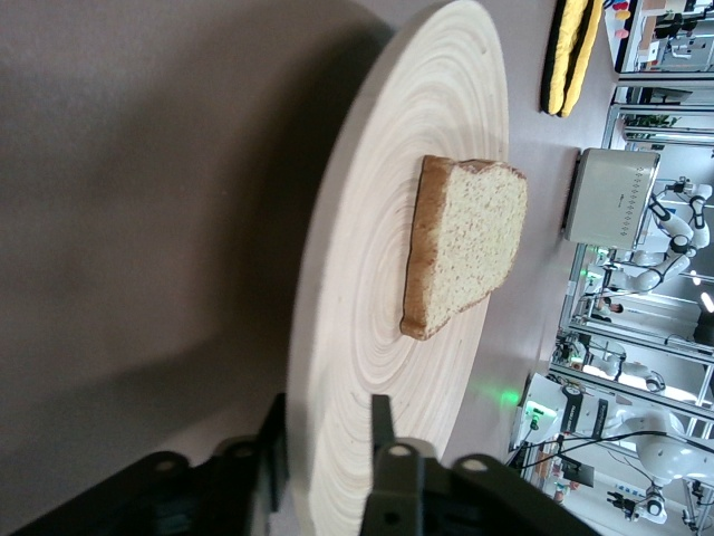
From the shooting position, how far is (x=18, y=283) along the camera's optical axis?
112mm

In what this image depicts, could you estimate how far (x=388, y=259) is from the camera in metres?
0.235

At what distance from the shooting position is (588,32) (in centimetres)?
63.9

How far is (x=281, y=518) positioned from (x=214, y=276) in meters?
0.152

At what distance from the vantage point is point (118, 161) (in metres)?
0.127

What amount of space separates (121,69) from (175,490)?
0.378 feet

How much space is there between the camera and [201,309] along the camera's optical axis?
16.5 cm

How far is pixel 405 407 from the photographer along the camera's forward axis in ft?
0.965

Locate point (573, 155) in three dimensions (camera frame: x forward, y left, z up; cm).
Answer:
(104.1, -51.7, 28.3)

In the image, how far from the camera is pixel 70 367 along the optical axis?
0.420ft

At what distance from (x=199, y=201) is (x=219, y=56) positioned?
0.051 metres

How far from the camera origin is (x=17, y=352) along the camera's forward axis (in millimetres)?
115

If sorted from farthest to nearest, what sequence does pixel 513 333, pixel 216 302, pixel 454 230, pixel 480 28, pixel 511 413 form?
pixel 511 413 > pixel 513 333 > pixel 454 230 > pixel 480 28 > pixel 216 302

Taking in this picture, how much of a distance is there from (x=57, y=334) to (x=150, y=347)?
0.031 metres

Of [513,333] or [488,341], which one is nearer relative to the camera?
[488,341]

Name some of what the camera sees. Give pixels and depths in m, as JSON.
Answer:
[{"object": "toast", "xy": [469, 251], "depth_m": 0.288}, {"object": "plate", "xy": [379, 168], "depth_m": 0.199}]

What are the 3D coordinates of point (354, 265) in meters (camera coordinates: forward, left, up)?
(0.202, 0.003, 0.004)

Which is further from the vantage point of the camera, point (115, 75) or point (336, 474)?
point (336, 474)
